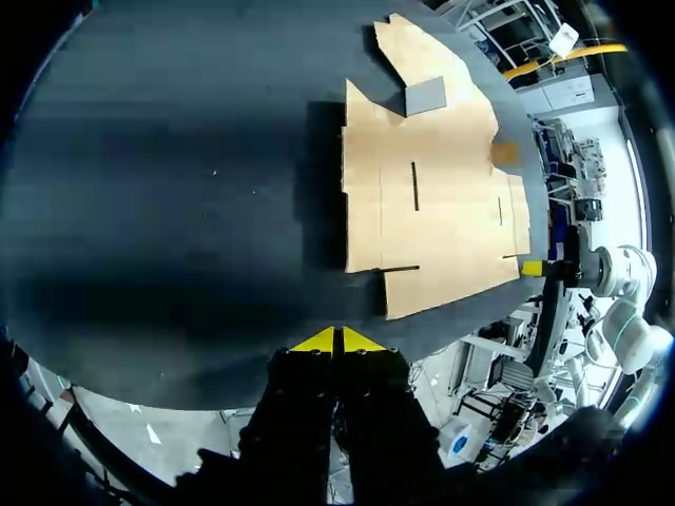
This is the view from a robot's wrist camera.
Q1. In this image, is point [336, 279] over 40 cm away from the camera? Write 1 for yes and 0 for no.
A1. 0

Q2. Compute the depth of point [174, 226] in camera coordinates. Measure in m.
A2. 0.102 m

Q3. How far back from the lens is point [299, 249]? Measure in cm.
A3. 13.6 cm

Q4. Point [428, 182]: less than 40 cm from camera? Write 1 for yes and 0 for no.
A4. 1

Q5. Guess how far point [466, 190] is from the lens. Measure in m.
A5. 0.217 m

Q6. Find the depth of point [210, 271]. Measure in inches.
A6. 4.4 in

